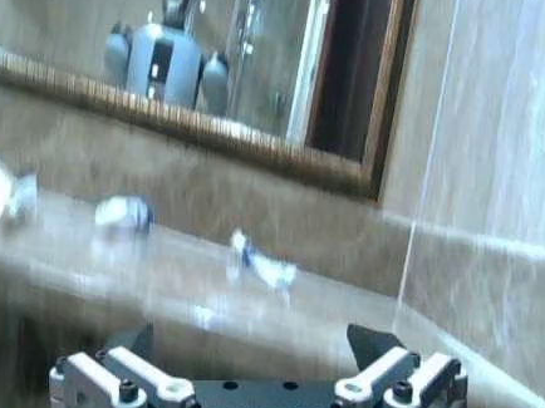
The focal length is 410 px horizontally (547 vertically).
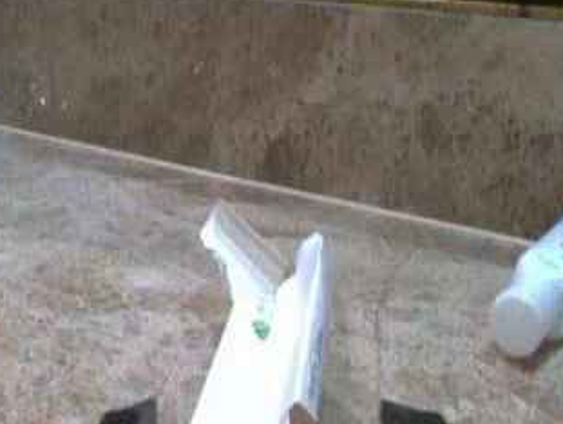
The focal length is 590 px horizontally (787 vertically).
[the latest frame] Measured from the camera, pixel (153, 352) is 29.9cm away.
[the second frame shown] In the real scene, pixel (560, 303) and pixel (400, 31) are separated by 20.9cm, point to point.
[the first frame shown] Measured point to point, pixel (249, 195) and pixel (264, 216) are 3.5cm apart.
